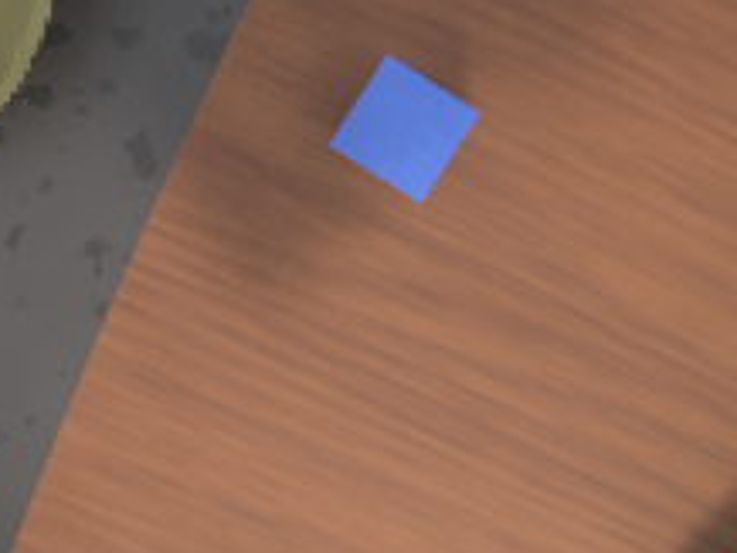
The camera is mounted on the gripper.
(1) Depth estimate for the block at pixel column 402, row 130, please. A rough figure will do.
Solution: Roughly 20 centimeters from the viewpoint.
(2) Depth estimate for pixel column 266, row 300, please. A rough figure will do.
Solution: Roughly 23 centimeters from the viewpoint.
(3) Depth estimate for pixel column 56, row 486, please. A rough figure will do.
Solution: Roughly 24 centimeters from the viewpoint.
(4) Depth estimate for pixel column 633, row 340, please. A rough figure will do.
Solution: Roughly 23 centimeters from the viewpoint.
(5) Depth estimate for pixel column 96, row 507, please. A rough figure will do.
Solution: Roughly 24 centimeters from the viewpoint.
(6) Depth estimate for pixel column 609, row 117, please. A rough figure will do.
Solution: Roughly 23 centimeters from the viewpoint.
